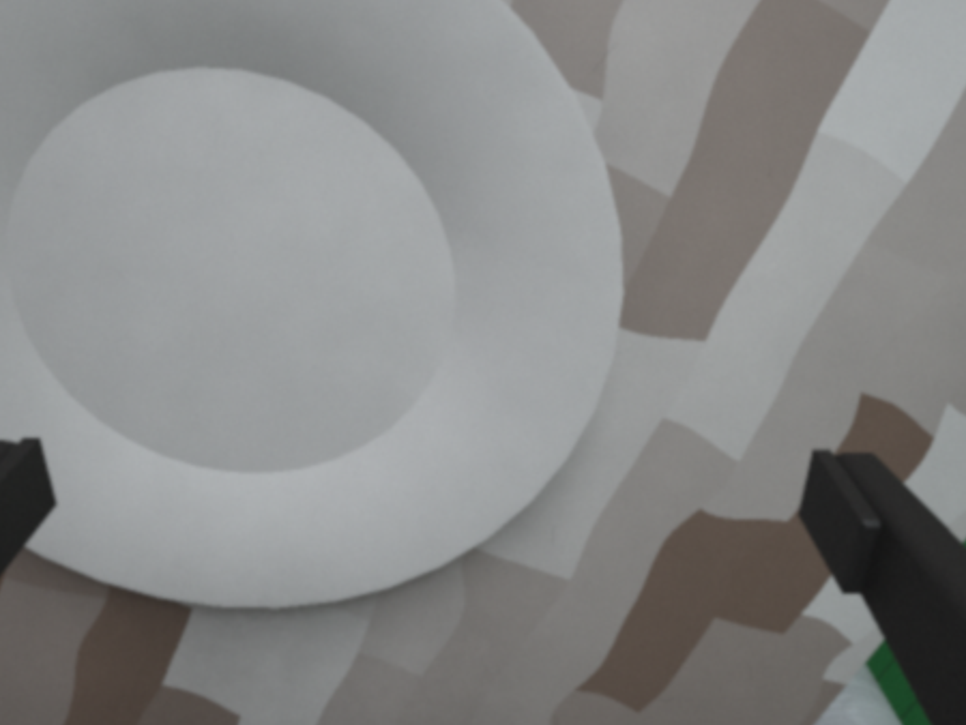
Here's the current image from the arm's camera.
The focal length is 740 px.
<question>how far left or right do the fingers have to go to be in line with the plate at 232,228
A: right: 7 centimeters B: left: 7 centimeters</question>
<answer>B</answer>
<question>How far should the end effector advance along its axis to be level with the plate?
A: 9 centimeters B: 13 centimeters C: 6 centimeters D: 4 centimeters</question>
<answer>B</answer>
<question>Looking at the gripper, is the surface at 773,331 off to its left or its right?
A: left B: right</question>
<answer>B</answer>
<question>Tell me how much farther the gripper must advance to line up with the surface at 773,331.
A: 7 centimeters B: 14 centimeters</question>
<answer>B</answer>
